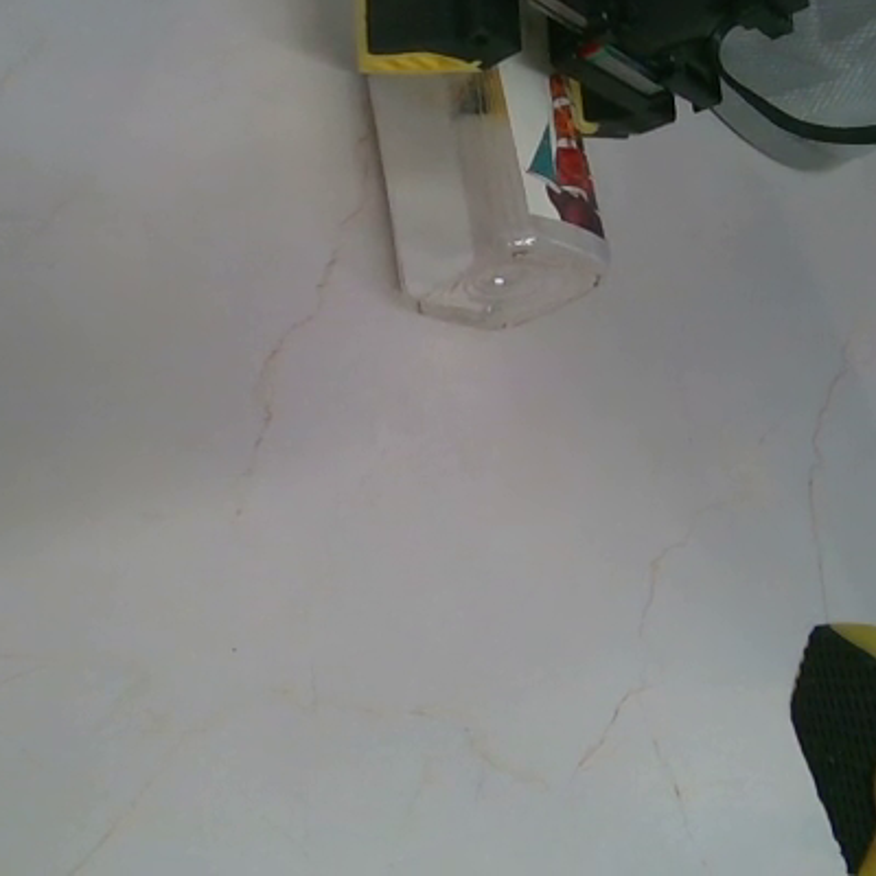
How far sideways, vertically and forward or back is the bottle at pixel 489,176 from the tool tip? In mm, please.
right: 38 millimetres, up: 7 millimetres, forward: 185 millimetres
